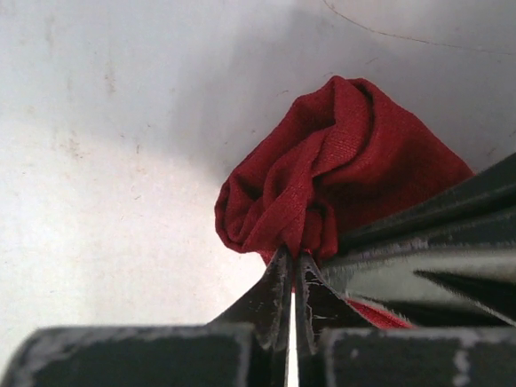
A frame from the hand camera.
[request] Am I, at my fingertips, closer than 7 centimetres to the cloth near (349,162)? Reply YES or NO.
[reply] YES
